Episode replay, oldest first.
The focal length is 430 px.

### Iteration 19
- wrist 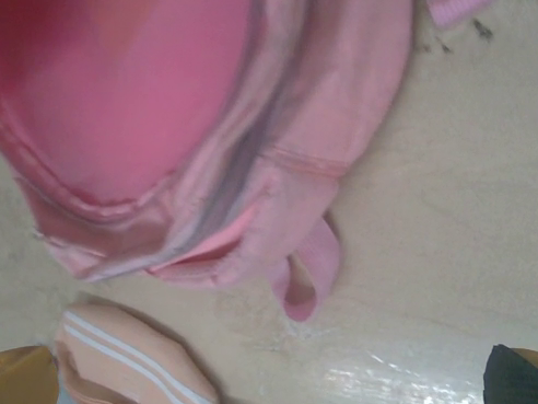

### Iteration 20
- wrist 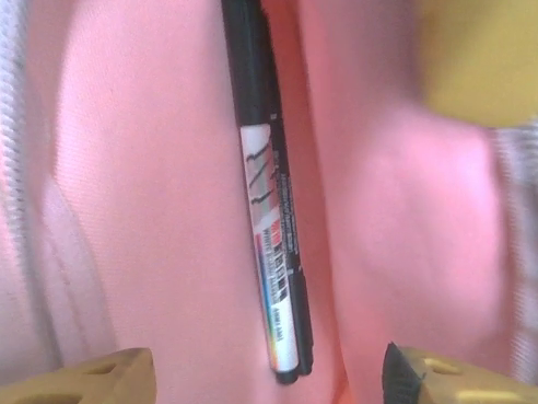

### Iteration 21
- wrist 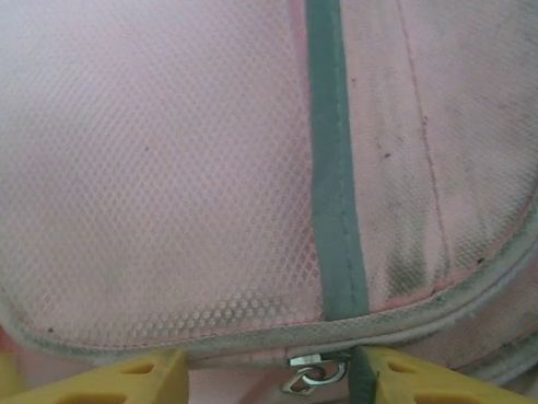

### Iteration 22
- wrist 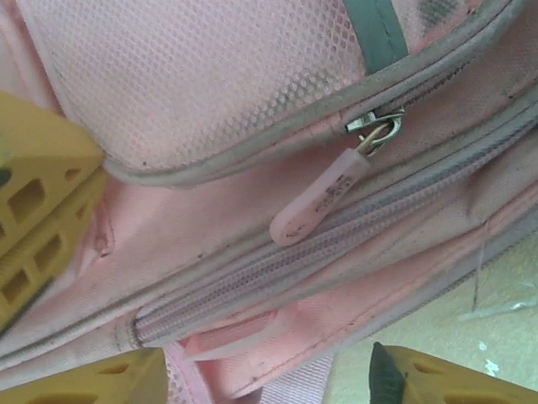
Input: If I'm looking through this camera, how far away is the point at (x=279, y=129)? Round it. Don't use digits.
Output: four inches
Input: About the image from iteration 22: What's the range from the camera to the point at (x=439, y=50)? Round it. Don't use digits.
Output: four inches
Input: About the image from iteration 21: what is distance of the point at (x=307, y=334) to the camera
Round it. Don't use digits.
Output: four inches
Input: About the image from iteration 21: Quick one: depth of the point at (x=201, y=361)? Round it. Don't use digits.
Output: four inches
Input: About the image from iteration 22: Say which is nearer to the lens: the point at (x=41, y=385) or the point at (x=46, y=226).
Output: the point at (x=41, y=385)
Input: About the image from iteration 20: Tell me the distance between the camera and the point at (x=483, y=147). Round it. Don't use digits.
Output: three inches
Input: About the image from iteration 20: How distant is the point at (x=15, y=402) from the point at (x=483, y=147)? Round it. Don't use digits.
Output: four inches
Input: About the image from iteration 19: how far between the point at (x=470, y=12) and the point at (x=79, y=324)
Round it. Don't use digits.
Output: sixteen inches
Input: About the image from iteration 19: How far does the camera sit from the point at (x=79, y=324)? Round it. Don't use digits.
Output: sixteen inches
